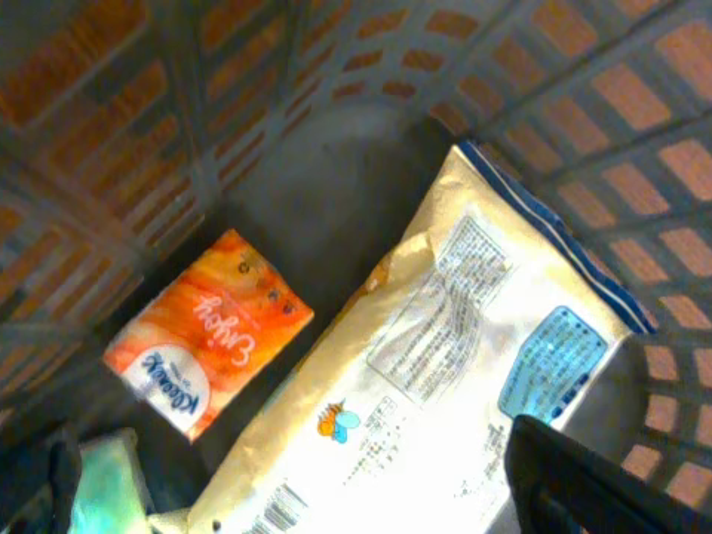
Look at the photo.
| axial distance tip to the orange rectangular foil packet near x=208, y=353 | 0.083 m. |
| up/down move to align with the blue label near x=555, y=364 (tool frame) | 0.063 m down. |
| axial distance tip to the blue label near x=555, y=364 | 0.106 m. |
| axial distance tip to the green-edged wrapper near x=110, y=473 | 0.060 m. |
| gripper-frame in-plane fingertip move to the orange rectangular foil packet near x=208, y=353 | 0.031 m to the left, 0.040 m down. |
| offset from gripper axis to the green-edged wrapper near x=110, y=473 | 0.069 m to the left, 0.081 m down. |
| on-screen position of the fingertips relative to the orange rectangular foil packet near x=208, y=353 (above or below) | Below. |
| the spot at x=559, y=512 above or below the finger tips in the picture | Below. |
